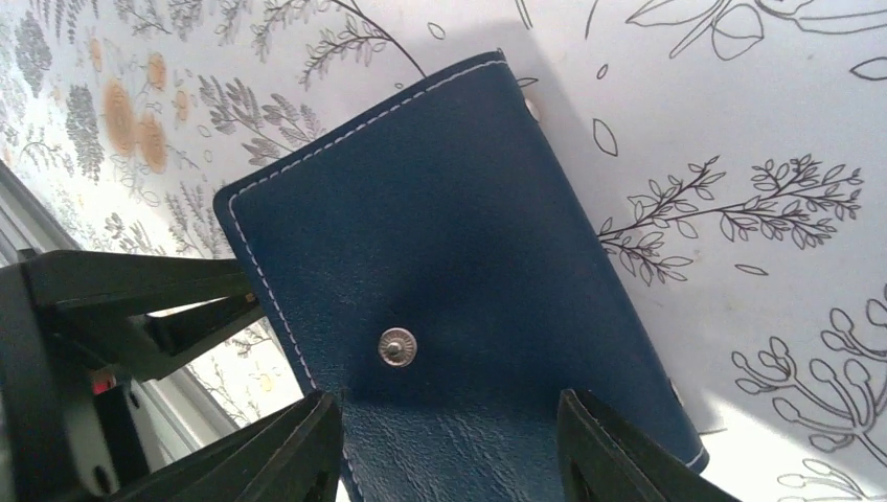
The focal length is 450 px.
Q1. Drawing a vertical line through the round metal stud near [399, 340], how many of the orange rose near [118, 107] and the round metal stud lie strictly to its left in the picture: none or one?
A1. One.

Q2. In standard image pixel coordinates, would the check x(the orange rose near [118, 107]) > x(the round metal stud) pass?
A2. No.

Q3. To get the orange rose near [118, 107] sharp after focusing on the round metal stud, would the focus have to move farther out?
A3. Yes.

Q4. Which of the orange rose near [118, 107] or the round metal stud survives longer if the picture is cropped downward from its top?
A4. The round metal stud.

